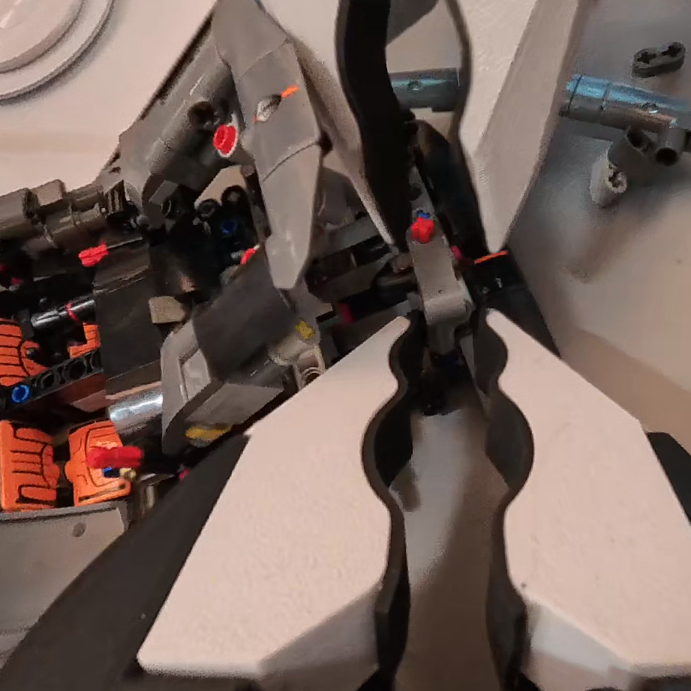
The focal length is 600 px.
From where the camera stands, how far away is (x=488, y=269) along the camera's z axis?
160 mm

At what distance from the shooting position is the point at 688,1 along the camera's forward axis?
0.18 metres

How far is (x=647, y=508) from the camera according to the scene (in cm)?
7.4

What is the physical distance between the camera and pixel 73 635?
0.231ft

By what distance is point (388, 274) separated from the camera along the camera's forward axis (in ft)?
0.48

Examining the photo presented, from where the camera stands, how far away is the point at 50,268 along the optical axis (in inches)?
7.55

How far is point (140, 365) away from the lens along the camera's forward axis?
0.493 feet

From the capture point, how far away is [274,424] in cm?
9.9
